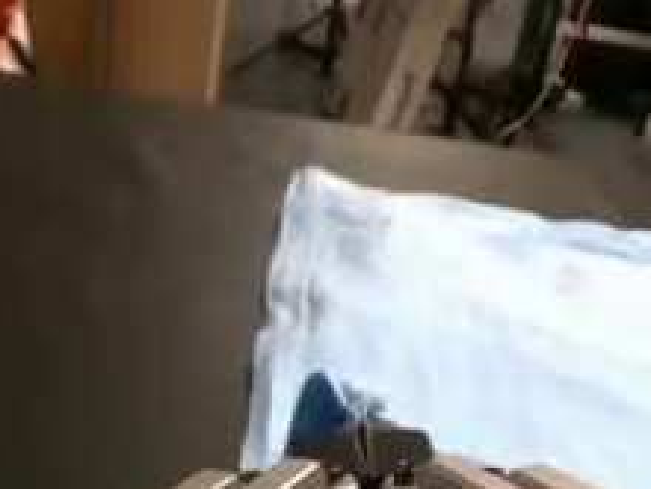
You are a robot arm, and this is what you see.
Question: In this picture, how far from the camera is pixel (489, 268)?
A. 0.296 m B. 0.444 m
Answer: B.

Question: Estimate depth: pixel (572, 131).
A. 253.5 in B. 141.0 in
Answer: B.

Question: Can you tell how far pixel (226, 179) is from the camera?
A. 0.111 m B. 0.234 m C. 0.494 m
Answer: C.

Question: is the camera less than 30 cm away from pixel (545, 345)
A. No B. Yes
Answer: A.

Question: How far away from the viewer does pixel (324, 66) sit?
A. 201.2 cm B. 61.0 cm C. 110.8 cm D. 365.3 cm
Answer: D.

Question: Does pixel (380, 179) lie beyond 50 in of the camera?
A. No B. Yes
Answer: A.

